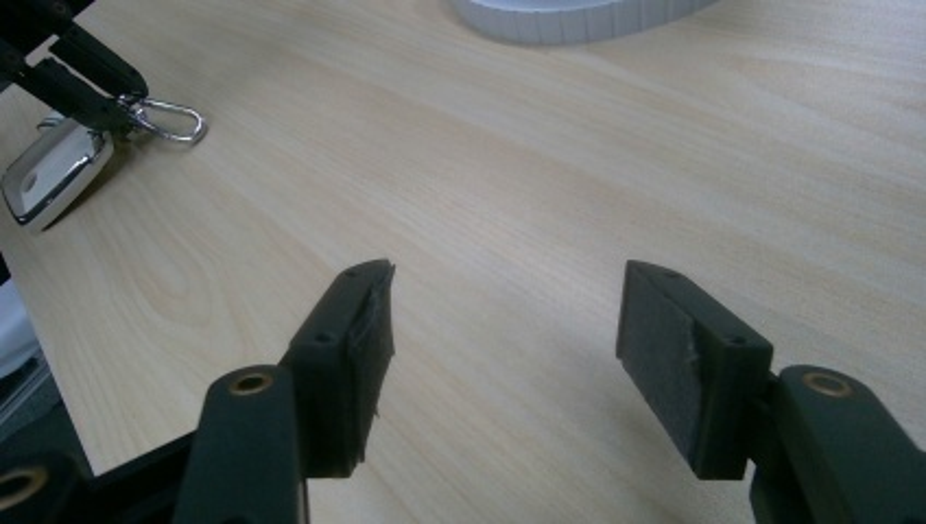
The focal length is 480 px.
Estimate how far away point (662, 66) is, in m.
0.180
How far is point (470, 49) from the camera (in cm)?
22.1
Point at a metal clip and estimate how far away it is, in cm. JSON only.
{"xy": [136, 103], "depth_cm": 25.7}
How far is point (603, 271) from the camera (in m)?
0.149
